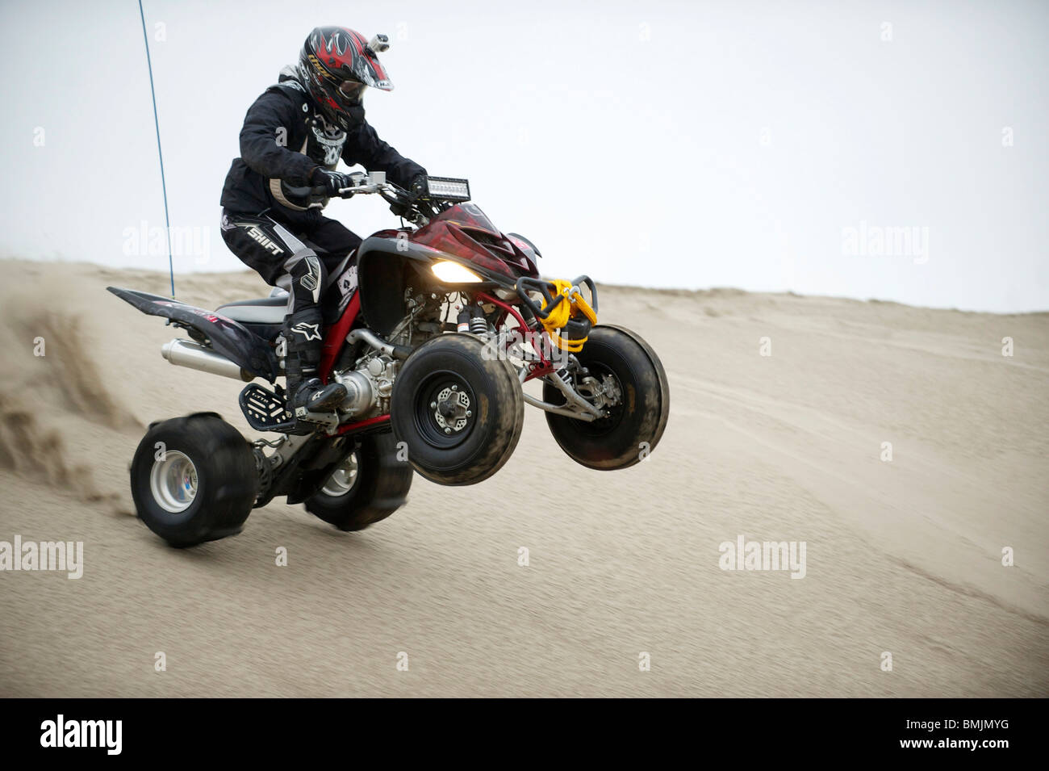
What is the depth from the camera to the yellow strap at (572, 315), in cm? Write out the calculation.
Edges: (568, 280), (568, 351)
Actual size across the line of sight ≈ 35.1 cm
Apparent size = 351 - 280 = 71 px
Focal length ≈ 990 px
Depth = focal length * actual size / apparent size = 990 * 35.1 / 71 = 489.4 cm
